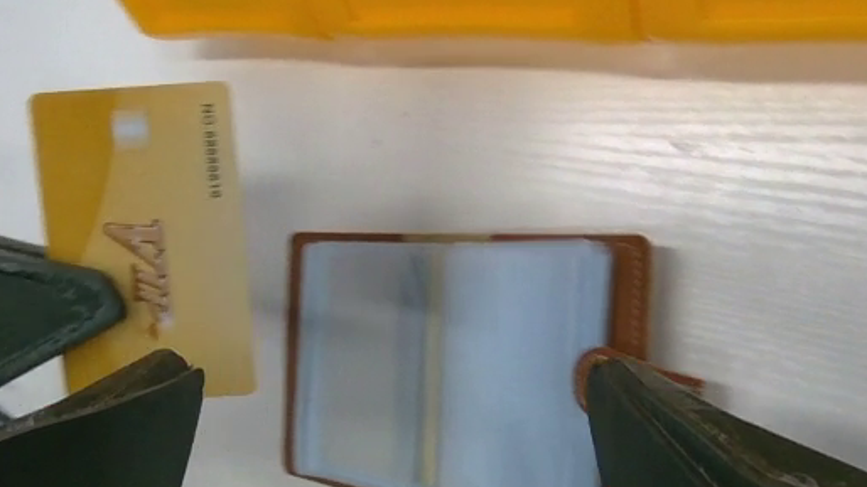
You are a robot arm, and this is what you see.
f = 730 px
Query: Do you know how far the fingertips are from the brown card holder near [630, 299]?
a) 10 centimeters
b) 5 centimeters
Result: a)
Query: Which side of the fingers is the tan-gold credit card on, and how far over?
a) 7 centimeters left
b) 7 centimeters right
Result: a)
Query: if the hand moves 10 centimeters straight ahead, does it still fall short of the tan-gold credit card
a) No
b) Yes
Result: a)
